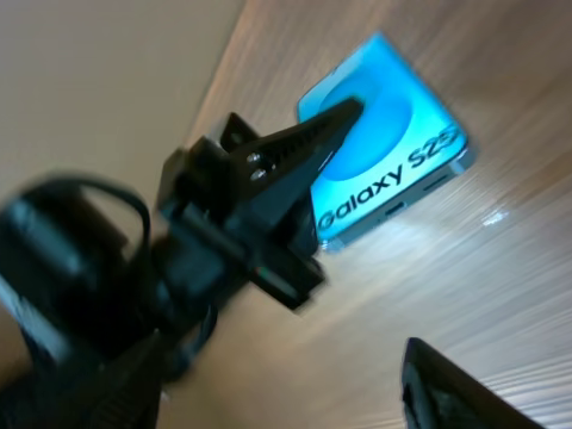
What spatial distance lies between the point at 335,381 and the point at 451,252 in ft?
0.902

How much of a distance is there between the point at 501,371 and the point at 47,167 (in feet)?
1.995

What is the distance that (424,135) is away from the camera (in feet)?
0.529

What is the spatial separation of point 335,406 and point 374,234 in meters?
0.283

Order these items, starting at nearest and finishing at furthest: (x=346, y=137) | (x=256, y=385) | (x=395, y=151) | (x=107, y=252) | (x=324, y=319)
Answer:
(x=395, y=151) → (x=346, y=137) → (x=107, y=252) → (x=324, y=319) → (x=256, y=385)

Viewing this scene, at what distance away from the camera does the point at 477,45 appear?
0.319 m

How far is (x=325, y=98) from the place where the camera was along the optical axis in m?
0.219

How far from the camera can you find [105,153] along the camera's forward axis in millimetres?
584

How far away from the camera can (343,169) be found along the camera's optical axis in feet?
0.618

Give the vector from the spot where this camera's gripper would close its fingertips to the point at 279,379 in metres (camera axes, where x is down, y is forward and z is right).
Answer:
(0.239, 0.545, -0.010)

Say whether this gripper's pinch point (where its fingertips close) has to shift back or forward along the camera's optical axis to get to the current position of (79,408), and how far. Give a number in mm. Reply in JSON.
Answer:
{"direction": "back", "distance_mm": 35}

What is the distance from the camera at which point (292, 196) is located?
0.187m

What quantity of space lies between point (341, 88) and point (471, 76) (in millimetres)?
178

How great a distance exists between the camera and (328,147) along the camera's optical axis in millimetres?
187

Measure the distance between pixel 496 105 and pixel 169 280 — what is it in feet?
0.952

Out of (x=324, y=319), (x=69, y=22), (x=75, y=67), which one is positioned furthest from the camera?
(x=324, y=319)

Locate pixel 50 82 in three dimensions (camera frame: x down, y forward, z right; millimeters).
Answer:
(-152, 439, -271)

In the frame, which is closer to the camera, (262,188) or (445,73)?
(262,188)

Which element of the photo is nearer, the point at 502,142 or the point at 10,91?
the point at 502,142

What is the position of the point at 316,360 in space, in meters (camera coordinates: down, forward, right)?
(0.212, 0.562, 0.044)

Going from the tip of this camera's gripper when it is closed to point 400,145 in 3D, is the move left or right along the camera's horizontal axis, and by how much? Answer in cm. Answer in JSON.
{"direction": "right", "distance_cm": 5.1}

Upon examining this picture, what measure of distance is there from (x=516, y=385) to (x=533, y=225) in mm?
157

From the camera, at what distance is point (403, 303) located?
1.415ft

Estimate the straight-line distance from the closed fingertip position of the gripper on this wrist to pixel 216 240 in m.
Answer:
0.100

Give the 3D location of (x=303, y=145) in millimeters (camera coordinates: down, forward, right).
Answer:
(-34, 194, 9)

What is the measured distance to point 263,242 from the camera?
0.191 m

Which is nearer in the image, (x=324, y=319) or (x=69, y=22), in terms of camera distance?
(x=69, y=22)
